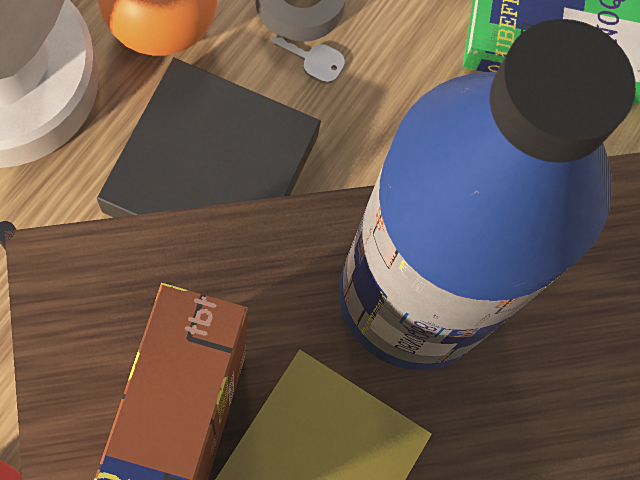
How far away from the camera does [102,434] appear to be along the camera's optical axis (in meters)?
0.371

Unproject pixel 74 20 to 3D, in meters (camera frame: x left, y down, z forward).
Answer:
(0.154, -0.138, 0.608)

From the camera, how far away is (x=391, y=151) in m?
0.270

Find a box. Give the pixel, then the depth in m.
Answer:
[207, 147], 0.598 m

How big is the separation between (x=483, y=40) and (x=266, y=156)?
0.167 meters

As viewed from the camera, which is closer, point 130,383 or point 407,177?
point 407,177

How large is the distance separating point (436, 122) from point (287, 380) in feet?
0.383

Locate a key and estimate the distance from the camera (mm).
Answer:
[316,60], 649 mm

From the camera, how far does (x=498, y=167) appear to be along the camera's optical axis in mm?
236

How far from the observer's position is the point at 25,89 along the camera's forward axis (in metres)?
0.584

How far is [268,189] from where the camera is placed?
1.945 ft

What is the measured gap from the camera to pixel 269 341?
15.25 inches

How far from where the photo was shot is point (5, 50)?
49.5cm

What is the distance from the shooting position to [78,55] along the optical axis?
60.1 cm

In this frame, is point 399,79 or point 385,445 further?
point 399,79

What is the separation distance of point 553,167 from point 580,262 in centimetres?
18.7

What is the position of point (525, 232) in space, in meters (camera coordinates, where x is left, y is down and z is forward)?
(-0.053, -0.002, 0.247)

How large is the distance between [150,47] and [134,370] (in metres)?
0.355

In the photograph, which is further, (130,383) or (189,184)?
(189,184)
